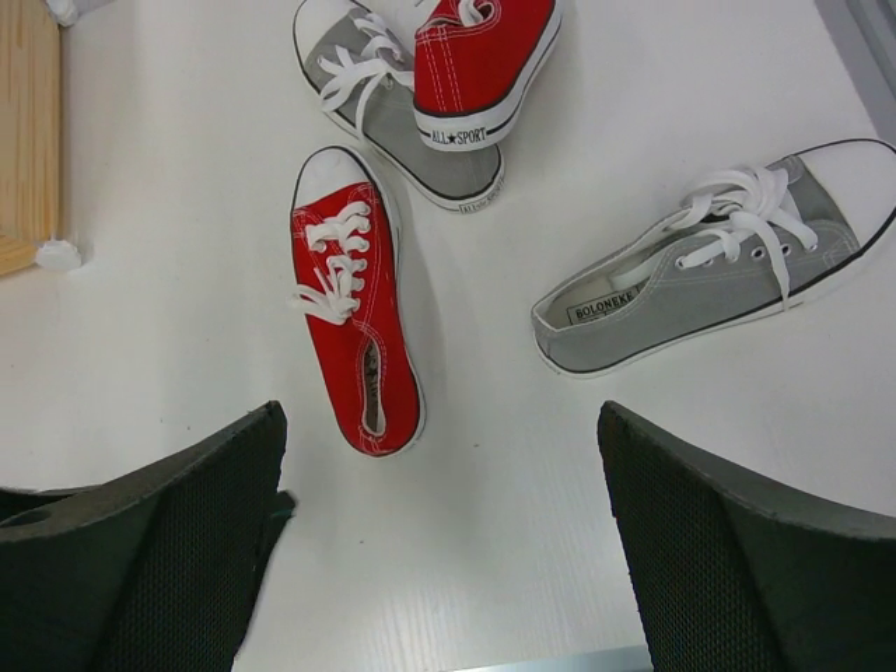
Prompt: Going straight to the red shoe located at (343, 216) from the grey sneaker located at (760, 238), does the wrist move toward the image's left or right side? Answer in JSON.
Response: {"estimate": "left"}

Prompt: If the red shoe were moved to the opposite side of the gripper, would it then be to the left of the gripper from the camera's view? Answer in JSON.
Response: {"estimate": "no"}

Prompt: Suppose the grey sneaker and a cup placed at the exact middle of the image trade positions. Which way does the grey sneaker travel, left or right? Answer in JSON.
Response: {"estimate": "left"}

